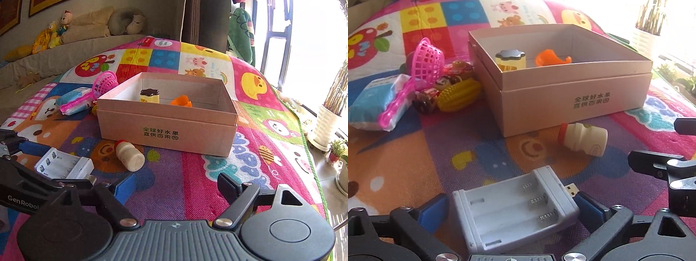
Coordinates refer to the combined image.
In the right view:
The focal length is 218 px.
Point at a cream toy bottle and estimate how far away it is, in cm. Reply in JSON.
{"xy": [583, 136], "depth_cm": 18.3}
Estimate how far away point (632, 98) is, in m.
0.240
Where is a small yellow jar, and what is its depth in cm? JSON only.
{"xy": [511, 59], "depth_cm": 27.6}
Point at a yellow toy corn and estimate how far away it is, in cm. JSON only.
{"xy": [460, 94], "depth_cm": 23.9}
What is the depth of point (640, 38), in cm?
132.4
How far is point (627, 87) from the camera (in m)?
0.225
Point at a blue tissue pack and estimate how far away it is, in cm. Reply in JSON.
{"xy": [375, 102], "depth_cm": 20.9}
